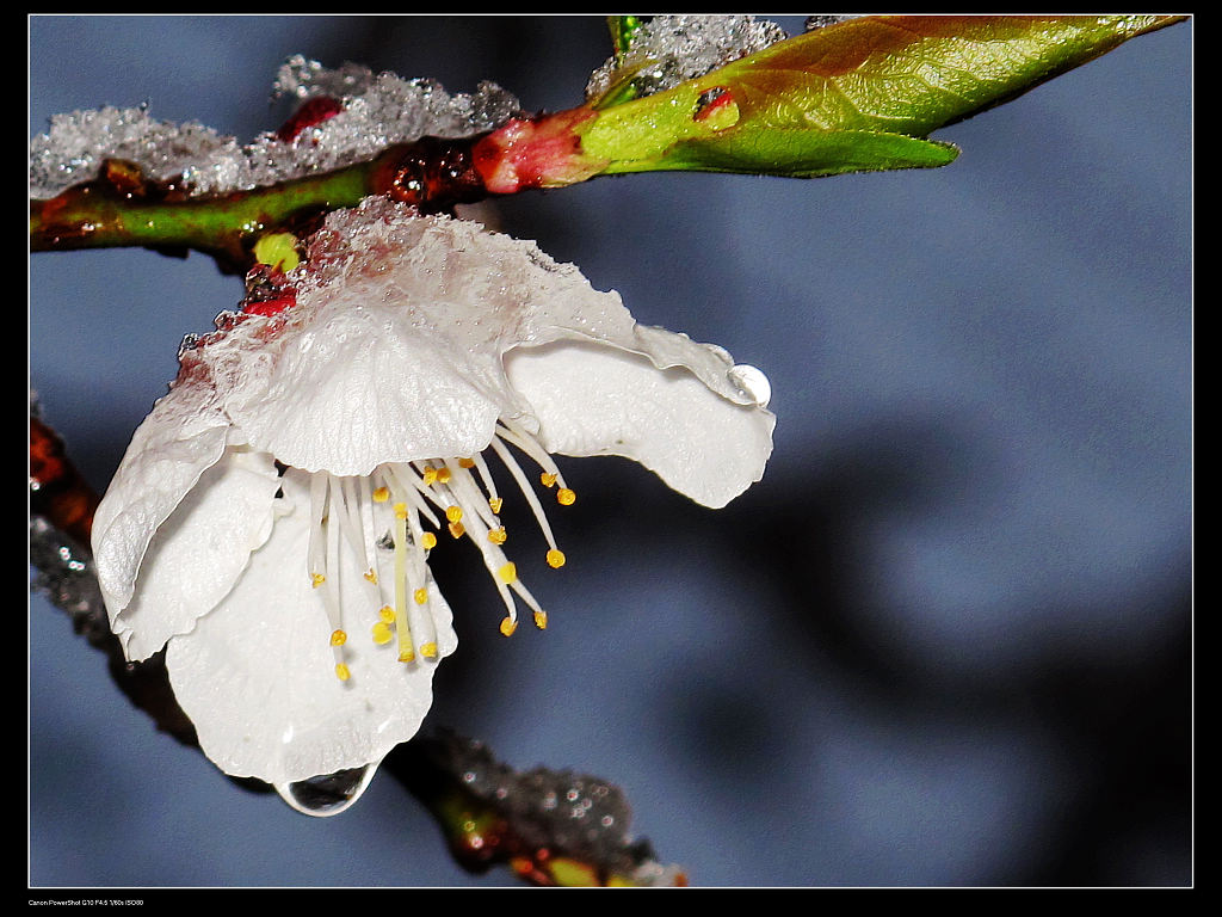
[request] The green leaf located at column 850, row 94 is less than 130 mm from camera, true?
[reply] yes
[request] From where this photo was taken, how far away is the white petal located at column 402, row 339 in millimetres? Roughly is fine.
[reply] 53 mm from the camera.
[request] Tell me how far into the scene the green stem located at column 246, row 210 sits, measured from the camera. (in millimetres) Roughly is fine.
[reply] About 58 mm.
